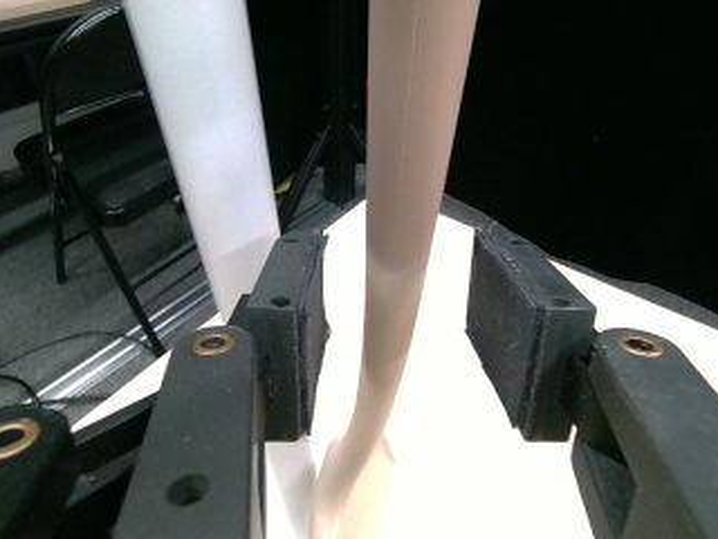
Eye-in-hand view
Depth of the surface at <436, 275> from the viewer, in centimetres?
54.3 cm
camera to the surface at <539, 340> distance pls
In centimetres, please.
8.1 cm
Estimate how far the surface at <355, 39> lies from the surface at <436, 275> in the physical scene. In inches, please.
40.8 in
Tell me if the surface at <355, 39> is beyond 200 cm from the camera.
No
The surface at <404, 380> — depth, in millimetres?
438 mm
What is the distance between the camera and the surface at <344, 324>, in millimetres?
486 mm
